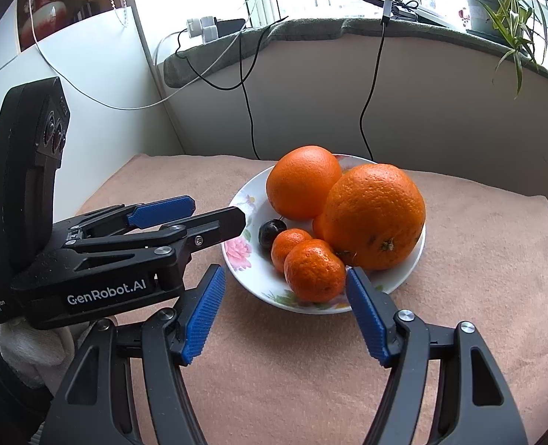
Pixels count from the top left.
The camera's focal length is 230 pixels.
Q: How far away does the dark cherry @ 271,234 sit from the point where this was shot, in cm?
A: about 19.4 centimeters
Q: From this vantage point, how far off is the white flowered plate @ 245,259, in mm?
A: about 184 millimeters
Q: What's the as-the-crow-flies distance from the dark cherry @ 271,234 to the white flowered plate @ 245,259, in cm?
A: about 3.1 centimeters
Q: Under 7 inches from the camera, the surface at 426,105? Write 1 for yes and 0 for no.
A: 0
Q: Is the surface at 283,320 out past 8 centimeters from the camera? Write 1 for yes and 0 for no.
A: 1
